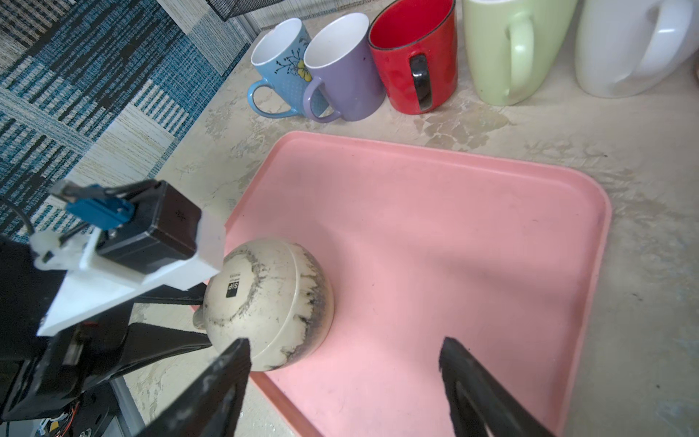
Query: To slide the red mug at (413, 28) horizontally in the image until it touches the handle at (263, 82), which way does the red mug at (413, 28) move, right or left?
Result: left
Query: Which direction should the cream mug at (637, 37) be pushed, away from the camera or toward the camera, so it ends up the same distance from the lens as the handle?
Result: away from the camera
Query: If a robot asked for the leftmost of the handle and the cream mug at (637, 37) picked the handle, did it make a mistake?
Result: no
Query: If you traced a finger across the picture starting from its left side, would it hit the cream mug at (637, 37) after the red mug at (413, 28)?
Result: yes
